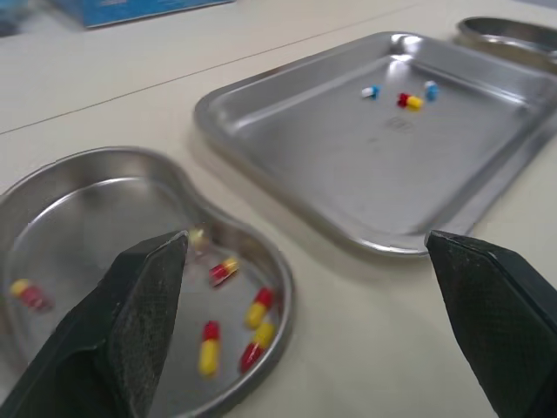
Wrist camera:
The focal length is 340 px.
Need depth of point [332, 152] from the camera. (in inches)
10.0 in
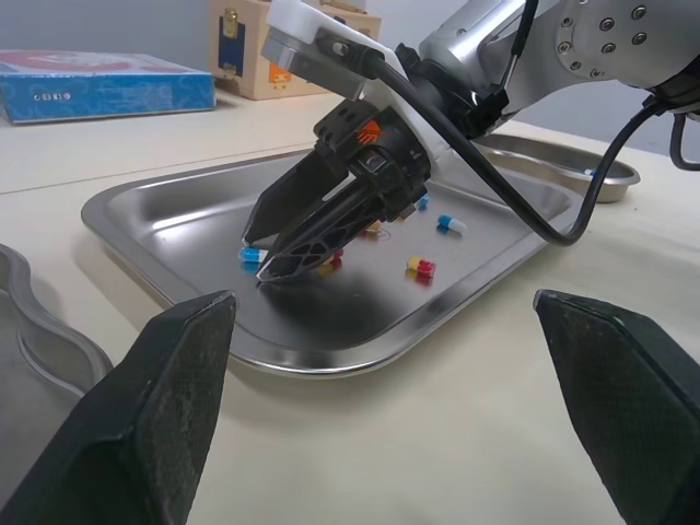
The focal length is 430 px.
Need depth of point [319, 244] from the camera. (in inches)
8.1 in
